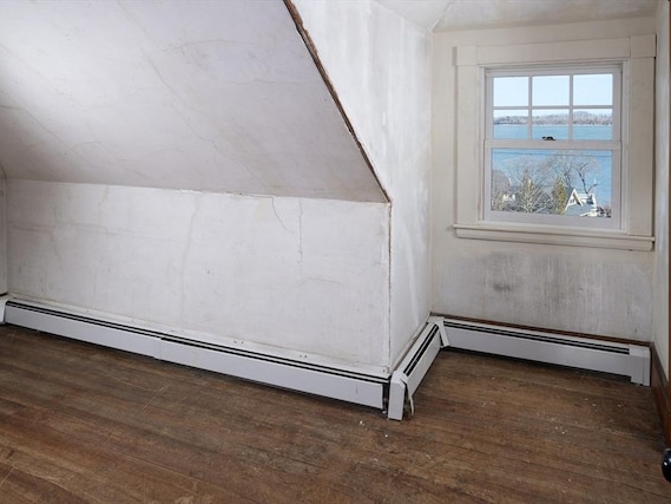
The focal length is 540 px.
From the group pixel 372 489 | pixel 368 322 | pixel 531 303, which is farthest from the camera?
pixel 531 303

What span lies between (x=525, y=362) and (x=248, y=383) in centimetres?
162

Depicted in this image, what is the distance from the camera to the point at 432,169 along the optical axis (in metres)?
3.34

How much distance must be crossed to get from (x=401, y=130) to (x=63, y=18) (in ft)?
5.10

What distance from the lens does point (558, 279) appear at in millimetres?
3144

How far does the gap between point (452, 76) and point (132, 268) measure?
2279 millimetres

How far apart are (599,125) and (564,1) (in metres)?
0.71

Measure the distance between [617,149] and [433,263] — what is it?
1.24 metres

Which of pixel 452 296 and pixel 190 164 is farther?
pixel 452 296

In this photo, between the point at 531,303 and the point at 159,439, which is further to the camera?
the point at 531,303

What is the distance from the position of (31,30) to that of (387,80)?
1518 mm

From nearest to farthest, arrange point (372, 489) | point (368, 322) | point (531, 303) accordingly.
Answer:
point (372, 489)
point (368, 322)
point (531, 303)

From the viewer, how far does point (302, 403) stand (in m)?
2.71

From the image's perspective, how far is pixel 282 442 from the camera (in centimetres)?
238

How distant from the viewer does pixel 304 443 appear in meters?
2.37

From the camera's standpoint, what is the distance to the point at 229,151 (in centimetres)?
256

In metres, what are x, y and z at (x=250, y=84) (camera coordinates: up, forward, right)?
(0.64, 2.05, -0.32)

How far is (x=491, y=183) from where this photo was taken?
3.30 metres

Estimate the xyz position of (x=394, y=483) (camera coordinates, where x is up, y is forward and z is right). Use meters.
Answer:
(-0.90, 2.08, 0.23)

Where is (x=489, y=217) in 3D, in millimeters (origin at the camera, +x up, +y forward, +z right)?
(213, 3326, 962)

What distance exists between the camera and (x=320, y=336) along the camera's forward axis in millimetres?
2804

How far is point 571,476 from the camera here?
6.92 ft
